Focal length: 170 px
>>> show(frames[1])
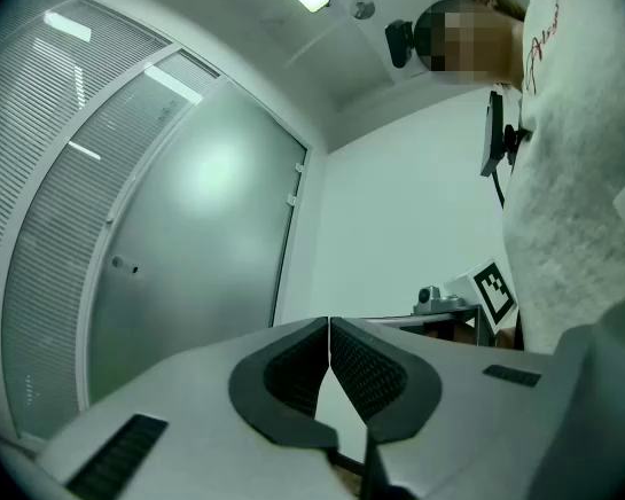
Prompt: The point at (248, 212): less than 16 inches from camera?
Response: Nope

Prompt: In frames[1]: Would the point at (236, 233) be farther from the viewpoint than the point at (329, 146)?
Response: Nope

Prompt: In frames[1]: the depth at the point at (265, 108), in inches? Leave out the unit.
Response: 41.8

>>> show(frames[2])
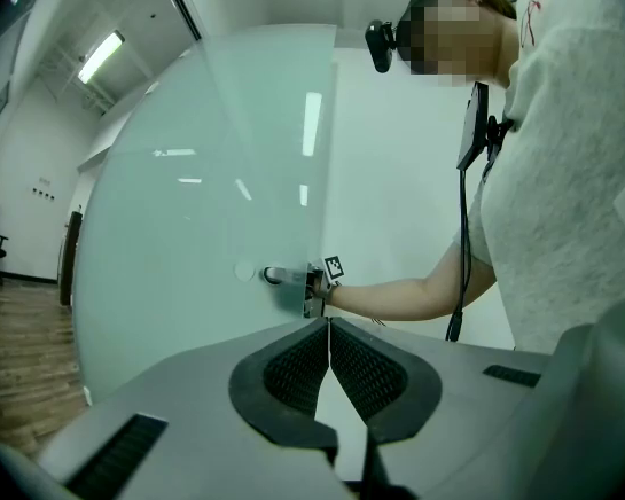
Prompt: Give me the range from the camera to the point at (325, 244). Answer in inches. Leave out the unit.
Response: 22.7

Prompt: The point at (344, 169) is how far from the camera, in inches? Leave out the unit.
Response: 23.4

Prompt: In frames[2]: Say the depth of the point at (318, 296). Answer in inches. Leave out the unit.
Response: 16.0

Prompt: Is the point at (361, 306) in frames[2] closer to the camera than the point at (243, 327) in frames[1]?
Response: Yep

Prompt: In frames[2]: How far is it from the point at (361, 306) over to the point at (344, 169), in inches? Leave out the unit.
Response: 19.2

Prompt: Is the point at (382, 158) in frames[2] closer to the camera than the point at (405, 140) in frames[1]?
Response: Yep

